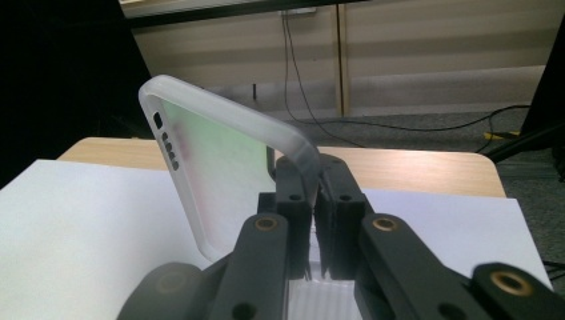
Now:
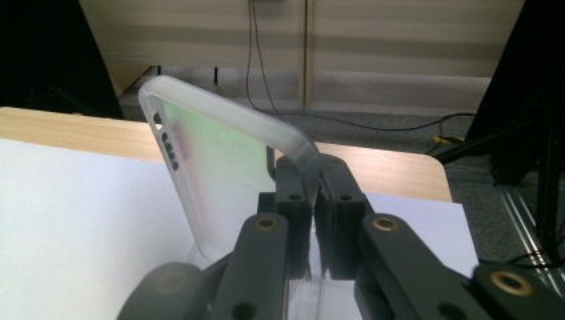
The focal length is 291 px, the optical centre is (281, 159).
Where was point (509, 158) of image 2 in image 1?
out of view
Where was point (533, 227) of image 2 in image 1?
out of view
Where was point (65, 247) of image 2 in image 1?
[153, 251]
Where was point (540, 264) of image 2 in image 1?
out of view
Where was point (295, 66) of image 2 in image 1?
[331, 75]
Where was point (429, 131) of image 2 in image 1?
[478, 128]
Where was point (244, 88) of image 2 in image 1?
[283, 101]
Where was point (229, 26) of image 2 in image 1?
[266, 44]
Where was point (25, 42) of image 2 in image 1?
[94, 79]
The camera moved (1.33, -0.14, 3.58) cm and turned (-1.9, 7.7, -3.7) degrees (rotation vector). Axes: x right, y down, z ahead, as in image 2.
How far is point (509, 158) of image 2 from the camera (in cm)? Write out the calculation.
Match in image 1: out of view, so can't triangulate
Estimated depth ≈ 116.7 cm
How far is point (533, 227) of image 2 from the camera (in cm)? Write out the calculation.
Match in image 1: out of view, so can't triangulate
Estimated depth ≈ 108.5 cm
